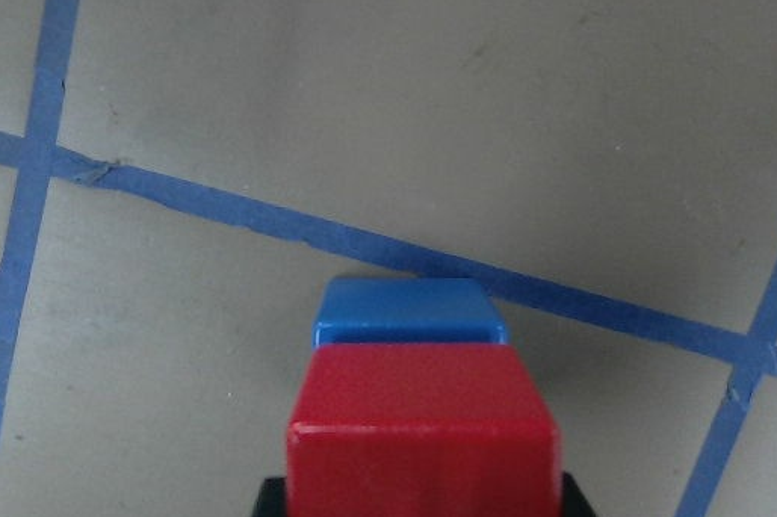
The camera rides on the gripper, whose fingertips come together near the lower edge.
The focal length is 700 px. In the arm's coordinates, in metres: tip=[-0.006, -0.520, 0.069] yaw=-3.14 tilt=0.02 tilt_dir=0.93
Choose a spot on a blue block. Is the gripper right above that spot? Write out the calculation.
Blue block: at (407, 313)
Spot straight below the gripper: (414, 513)
Offset right in the image ~ 0.000 m
Offset up in the image ~ 0.040 m
Image right, in the arm's axes = (cos(yaw), sin(yaw)) = (cos(-3.14), sin(-3.14)) = (-1.000, -0.002)
Image up, in the arm's axes = (-sin(yaw), cos(yaw)) = (0.002, -1.000)
Move = offset right * image right + offset up * image up = 0.000 * (-1.000, -0.002) + 0.040 * (0.002, -1.000) = (0.000, -0.040) m
New position = tip + move = (-0.006, -0.520) + (0.000, -0.040) = (-0.006, -0.560) m
Length of the move = sqrt(0.000**2 + (-0.040)**2) = 0.040 m
Lined up (within 0.02 m)? 0.040 >= 0.02, so no
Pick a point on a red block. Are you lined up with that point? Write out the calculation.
Red block: at (421, 489)
Spot straight below the gripper: (414, 513)
Offset right in the image ~ -0.001 m
Offset up in the image ~ 0.019 m
Image right, in the arm's axes = (cos(yaw), sin(yaw)) = (cos(-3.14), sin(-3.14)) = (-1.000, -0.002)
Image up, in the arm's axes = (-sin(yaw), cos(yaw)) = (0.002, -1.000)
Move = offset right * image right + offset up * image up = -0.001 * (-1.000, -0.002) + 0.019 * (0.002, -1.000) = (0.001, -0.019) m
New position = tip + move = (-0.006, -0.520) + (0.001, -0.019) = (-0.005, -0.539) m
Length of the move = sqrt(0.001**2 + (-0.019)**2) = 0.019 m
Lined up (within 0.02 m)? 0.019 < 0.02, so yes
